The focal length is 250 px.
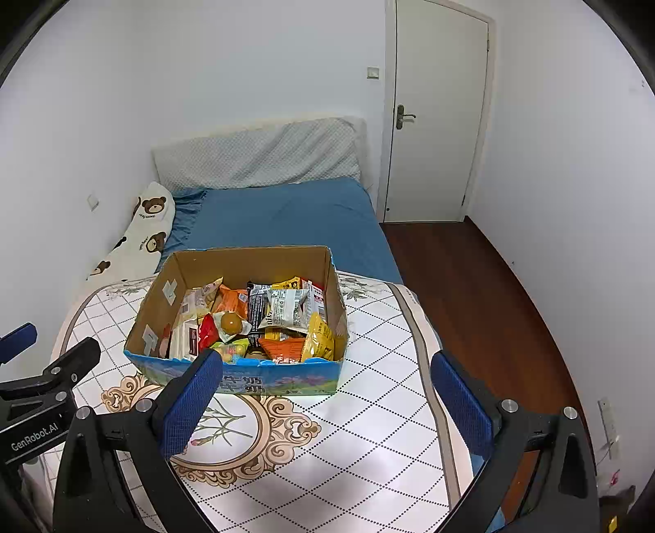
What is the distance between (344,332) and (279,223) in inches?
40.86

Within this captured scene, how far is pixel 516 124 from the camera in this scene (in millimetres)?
1142

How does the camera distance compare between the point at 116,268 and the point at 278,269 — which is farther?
the point at 116,268

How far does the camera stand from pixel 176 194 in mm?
1508

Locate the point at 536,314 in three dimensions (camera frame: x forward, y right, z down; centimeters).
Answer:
(132.9, 150.3, 26.2)

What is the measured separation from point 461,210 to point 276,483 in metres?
2.38

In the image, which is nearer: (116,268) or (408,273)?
(116,268)

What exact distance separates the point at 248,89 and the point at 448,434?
184.5 cm

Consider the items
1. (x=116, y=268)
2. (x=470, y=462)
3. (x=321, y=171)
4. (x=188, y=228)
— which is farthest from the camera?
(x=321, y=171)

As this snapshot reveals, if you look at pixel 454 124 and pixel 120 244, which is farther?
pixel 454 124

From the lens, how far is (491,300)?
1447 millimetres

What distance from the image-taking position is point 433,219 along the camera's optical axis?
6.846 feet

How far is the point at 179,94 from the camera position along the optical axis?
3.724ft

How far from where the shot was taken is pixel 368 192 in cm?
184.8

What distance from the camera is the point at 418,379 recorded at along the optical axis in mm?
387

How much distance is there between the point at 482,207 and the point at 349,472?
220.3cm

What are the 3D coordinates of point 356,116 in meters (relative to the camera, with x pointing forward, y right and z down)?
(1.439, 0.205, -1.077)

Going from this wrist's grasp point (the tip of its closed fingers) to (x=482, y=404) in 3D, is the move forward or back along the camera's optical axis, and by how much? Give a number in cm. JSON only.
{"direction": "back", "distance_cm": 6.4}

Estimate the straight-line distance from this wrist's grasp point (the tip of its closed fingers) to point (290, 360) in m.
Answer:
0.25

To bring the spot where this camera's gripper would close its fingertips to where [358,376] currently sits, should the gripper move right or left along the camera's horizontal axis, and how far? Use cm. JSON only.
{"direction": "right", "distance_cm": 5.2}

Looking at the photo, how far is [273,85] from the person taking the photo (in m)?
1.24

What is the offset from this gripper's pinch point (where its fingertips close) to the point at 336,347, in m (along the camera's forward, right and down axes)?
(0.236, 0.015, 0.066)

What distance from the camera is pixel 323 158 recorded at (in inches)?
61.65

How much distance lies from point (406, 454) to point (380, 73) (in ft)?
6.05

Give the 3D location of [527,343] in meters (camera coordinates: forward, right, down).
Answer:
(1.177, 1.275, 0.417)

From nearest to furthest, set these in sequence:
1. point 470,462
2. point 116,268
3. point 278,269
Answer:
point 470,462 → point 278,269 → point 116,268

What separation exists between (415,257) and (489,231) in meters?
0.76
